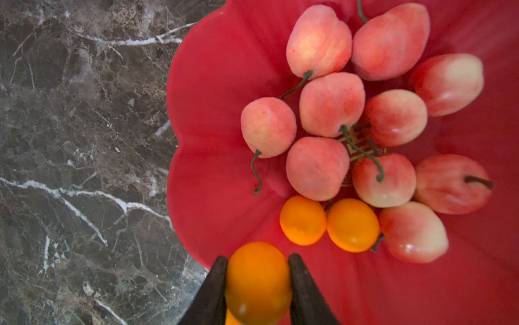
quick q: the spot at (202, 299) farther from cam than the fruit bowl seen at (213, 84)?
no

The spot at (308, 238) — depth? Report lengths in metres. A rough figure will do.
~0.13 m

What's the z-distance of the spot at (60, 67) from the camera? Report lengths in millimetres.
~214 mm

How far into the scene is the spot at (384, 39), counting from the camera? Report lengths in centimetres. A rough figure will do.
~11 cm

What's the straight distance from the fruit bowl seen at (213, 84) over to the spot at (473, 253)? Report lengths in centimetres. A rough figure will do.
~19 cm

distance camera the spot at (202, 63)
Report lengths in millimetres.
~127 mm

